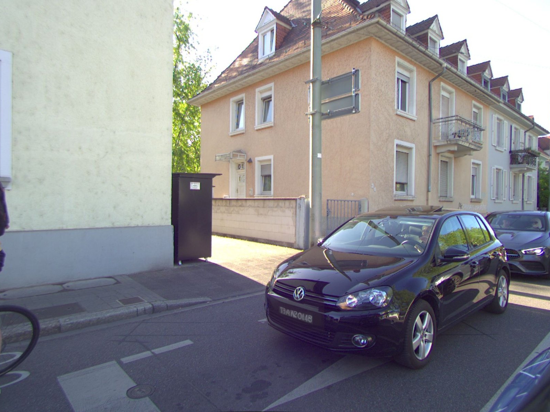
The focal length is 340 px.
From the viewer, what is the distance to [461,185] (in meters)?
18.0

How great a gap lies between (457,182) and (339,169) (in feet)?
25.9

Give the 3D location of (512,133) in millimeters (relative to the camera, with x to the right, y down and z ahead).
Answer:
(16114, -4731, 24073)

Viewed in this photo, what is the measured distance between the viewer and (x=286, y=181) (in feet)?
50.4

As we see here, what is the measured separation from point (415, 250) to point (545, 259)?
4.31 m

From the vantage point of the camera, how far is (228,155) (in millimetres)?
18406

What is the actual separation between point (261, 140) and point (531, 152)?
19.8 meters

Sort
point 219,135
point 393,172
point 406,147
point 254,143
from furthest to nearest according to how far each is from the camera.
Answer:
point 219,135 > point 254,143 > point 406,147 > point 393,172

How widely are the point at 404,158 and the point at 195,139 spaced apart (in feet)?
66.8

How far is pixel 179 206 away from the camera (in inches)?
287

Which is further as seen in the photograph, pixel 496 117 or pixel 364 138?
pixel 496 117

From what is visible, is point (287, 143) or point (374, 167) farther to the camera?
point (287, 143)

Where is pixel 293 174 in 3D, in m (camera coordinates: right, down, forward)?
(0.79, -1.31, 15.06)

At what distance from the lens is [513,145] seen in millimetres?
24161

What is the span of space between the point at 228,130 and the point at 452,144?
35.9ft

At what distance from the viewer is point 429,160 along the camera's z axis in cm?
1546

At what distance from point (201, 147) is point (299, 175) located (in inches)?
331

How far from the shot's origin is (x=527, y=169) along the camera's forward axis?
25800 millimetres

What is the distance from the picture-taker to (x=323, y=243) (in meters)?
4.60

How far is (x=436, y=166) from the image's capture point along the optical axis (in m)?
15.9

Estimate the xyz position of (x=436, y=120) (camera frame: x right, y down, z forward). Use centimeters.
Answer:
(726, -372, 1581)

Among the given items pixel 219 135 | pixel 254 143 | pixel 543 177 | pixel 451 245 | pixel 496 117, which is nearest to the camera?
pixel 451 245

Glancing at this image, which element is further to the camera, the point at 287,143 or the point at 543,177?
the point at 543,177
